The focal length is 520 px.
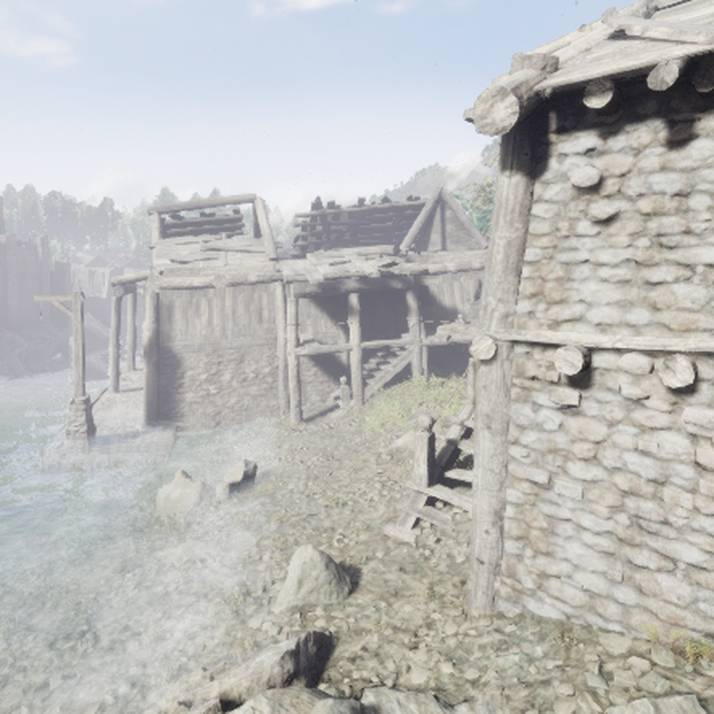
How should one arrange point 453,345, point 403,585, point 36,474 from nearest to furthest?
point 403,585
point 36,474
point 453,345

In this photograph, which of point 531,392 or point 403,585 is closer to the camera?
point 531,392

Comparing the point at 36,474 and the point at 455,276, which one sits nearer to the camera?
the point at 36,474

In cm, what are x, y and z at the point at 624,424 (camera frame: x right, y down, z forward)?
(287, 69, 600)

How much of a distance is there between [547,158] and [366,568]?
6.71 metres

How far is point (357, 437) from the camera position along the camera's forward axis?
54.5ft

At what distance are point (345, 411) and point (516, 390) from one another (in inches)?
502

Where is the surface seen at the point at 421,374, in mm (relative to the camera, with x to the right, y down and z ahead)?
(2265, 541, 19162)

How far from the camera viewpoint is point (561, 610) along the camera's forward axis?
6618 millimetres

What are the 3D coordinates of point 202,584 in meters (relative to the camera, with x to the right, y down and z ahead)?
(-2.76, 3.94, 9.40)

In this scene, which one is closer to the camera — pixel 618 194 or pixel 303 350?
pixel 618 194

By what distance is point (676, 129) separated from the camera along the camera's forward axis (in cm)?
542

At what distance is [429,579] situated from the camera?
826cm

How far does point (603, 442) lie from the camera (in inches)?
243

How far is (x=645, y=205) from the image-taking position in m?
5.68

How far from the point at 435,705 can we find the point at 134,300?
25831 millimetres

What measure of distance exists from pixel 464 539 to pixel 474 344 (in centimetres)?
377

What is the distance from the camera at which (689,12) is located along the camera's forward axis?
6.89 meters

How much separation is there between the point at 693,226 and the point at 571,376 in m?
1.99

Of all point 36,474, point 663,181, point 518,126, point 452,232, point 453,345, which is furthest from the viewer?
point 452,232

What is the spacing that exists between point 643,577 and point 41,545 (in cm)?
1176

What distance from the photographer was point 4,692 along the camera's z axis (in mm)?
7391

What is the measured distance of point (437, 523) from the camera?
9482mm
